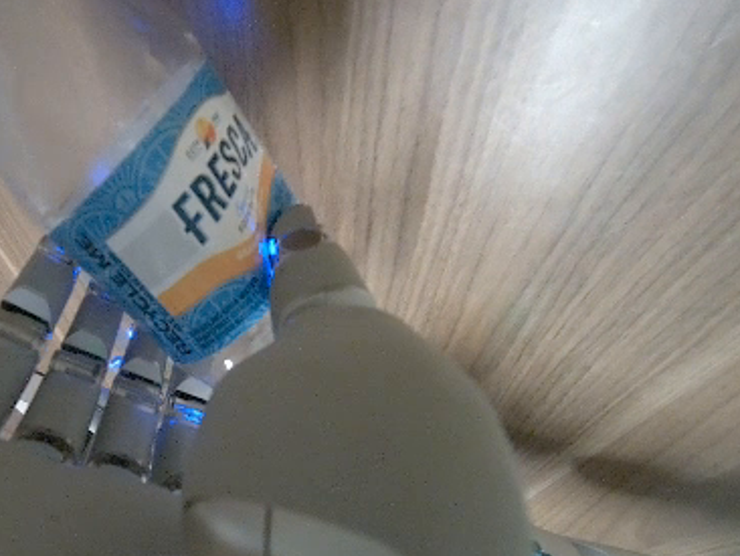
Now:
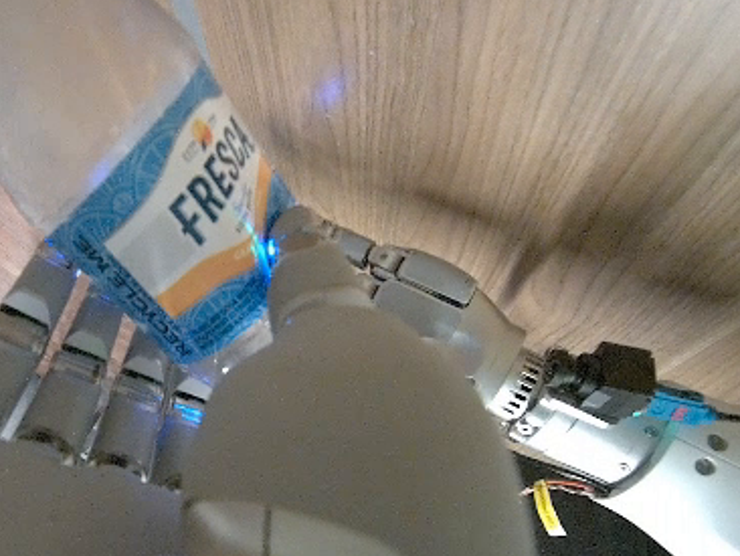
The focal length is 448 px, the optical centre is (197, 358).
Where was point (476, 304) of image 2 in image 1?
hidden
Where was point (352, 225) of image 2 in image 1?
hidden
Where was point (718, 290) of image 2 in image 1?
[545, 440]
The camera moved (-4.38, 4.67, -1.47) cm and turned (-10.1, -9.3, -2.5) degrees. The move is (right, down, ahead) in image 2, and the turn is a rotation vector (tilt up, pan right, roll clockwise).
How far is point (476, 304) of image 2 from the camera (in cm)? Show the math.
Same point in image 1: hidden, so can't triangulate
Depth ≈ 27.3 cm
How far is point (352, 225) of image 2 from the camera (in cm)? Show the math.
Same point in image 1: hidden, so can't triangulate
Depth ≈ 38.0 cm
